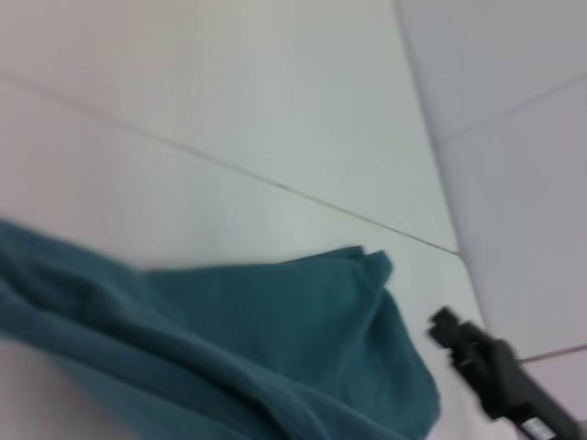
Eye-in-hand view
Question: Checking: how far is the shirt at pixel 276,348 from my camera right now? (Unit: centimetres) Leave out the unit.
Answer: 44.6

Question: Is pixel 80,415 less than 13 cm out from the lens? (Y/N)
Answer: N

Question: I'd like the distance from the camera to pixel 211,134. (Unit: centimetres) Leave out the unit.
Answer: 48.2

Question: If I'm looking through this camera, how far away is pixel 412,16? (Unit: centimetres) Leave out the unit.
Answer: 101.8

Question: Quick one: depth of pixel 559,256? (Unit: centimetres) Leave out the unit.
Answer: 80.0

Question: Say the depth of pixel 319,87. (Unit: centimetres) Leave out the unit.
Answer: 69.7

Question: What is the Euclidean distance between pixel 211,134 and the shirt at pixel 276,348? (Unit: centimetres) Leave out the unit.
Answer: 19.0

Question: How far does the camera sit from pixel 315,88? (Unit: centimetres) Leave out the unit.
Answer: 68.7

